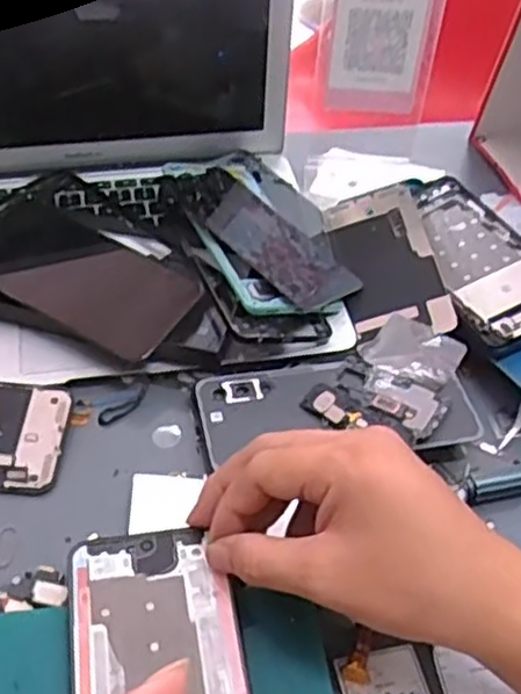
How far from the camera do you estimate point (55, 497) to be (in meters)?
0.427

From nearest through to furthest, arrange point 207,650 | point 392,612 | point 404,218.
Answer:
point 392,612, point 207,650, point 404,218

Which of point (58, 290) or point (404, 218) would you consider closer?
point (58, 290)

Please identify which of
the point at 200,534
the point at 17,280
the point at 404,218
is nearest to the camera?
the point at 200,534

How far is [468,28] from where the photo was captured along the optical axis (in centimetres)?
137.9

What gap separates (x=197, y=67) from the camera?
29.39 inches

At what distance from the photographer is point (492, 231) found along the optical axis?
56.1 cm

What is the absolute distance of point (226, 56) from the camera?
0.755m

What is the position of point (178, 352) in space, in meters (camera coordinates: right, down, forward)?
(-0.052, 0.004, 0.491)

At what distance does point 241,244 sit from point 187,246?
3.6 cm

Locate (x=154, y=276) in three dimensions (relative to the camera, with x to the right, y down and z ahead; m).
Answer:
(-0.070, -0.046, 0.523)

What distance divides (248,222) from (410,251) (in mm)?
113

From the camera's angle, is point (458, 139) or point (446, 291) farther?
point (458, 139)

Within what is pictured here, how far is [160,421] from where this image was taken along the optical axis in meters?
0.468

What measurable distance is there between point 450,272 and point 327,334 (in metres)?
0.099

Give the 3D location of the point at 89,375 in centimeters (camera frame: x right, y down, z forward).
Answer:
(-10.6, 1.8, 48.4)

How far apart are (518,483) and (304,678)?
0.172 meters

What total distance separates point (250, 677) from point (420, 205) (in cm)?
37.7

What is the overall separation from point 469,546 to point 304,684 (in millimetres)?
100

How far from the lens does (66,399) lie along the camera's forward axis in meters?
0.464

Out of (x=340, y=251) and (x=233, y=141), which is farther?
(x=233, y=141)

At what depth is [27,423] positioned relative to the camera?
17.74 inches

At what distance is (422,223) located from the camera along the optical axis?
0.572m
